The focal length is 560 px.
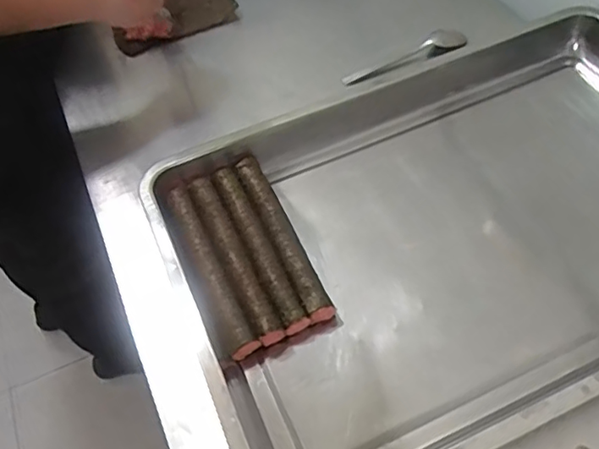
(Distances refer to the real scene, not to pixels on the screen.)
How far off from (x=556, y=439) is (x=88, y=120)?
0.611 metres

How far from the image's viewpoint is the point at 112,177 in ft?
2.131

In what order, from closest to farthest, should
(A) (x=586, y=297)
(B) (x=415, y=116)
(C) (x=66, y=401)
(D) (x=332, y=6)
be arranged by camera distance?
(A) (x=586, y=297) → (B) (x=415, y=116) → (D) (x=332, y=6) → (C) (x=66, y=401)

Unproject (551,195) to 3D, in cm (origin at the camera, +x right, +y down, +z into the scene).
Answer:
(25.9, -3.0, 58.1)

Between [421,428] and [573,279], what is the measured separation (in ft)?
0.676

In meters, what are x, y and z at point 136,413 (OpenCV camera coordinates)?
(-0.397, 0.460, 1.379)

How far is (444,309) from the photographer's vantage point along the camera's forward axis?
52.3cm

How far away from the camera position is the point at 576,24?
66.8cm

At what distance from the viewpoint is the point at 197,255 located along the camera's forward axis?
1.810 ft

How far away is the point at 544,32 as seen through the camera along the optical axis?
2.194 feet

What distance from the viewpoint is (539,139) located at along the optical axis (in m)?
0.615

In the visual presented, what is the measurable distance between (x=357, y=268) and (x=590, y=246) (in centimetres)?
22.8

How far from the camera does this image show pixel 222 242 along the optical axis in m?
0.553

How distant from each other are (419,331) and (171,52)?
0.505 m

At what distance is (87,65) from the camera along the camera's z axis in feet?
2.425

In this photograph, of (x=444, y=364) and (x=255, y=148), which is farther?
(x=255, y=148)

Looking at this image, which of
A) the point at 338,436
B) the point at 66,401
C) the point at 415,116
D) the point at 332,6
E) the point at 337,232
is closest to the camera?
the point at 338,436

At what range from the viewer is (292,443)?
0.469 meters

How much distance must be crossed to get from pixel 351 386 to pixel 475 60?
41.4 cm

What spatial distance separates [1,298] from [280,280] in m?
1.127

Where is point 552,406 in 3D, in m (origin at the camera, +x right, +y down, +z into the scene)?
(0.189, 0.136, 0.423)

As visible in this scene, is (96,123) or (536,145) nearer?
(536,145)

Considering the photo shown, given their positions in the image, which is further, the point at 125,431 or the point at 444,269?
the point at 125,431
